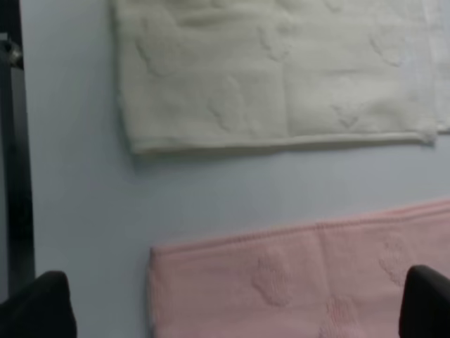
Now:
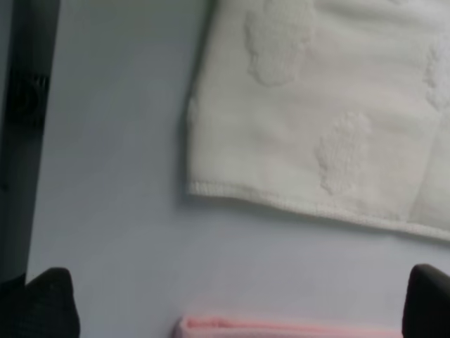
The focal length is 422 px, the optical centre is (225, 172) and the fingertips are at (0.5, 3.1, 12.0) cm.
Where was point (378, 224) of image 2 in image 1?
[270, 142]
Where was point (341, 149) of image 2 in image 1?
[225, 101]
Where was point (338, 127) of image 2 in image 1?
[218, 88]
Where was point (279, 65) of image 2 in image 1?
[166, 62]
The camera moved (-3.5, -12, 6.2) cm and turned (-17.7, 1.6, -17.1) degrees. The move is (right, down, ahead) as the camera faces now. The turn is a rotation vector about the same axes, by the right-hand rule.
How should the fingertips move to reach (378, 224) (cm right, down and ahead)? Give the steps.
Same point in image 1: (270, 142)
Lens distortion: small
Without the rotation = (270, 142) rotated by (17.7, -1.6, 17.1) degrees = (288, 20)
Shift in y = 20 - 224 = -204 px
Pixels from centre = 20 - 172 = -152 px
Depth = (focal length · move down - pixels from centre · move ahead) / shift = (422 · (-12) - (-152) · 6.2) / (-204) = (-5064 - (-942.4)) / (-204) = -4121.6 / (-204) = 20.2 cm
Right of the camera = (x - centre x) · depth / focal length = (378 - 225) · 20.2 / 422 = 7.3 cm
Down from the camera = (y - centre y) · depth / focal length = (224 - 172) · 20.2 / 422 = 2.5 cm
Offset = (right, down, depth) - fingertips = (7.3, 2.5, 20.2) - (0.5, 3.1, 12.0) = (6.8, -0.6, 8.2) cm
Would the fingertips close on that exact spot? no
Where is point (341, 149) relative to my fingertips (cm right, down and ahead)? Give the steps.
Same point in image 1: (225, 101)
Lens distortion: small
Without the rotation = (225, 101) rotated by (17.7, -1.6, 17.1) degrees = (257, -41)
Shift in y = -41 - 149 = -190 px
Pixels from centre = -41 - 172 = -213 px
Depth = (focal length · move down - pixels from centre · move ahead) / shift = (422 · (-12) - (-213) · 6.2) / (-190) = (-5064 - (-1320.6)) / (-190) = -3743.4 / (-190) = 19.7 cm
Right of the camera = (x - centre x) · depth / focal length = (341 - 225) · 19.7 / 422 = 5.4 cm
Down from the camera = (y - centre y) · depth / focal length = (149 - 172) · 19.7 / 422 = -1.1 cm
Offset = (right, down, depth) - fingertips = (5.4, -1.1, 19.7) - (0.5, 3.1, 12.0) = (4.9, -4.2, 7.7) cm
Would the fingertips close on that exact spot? no
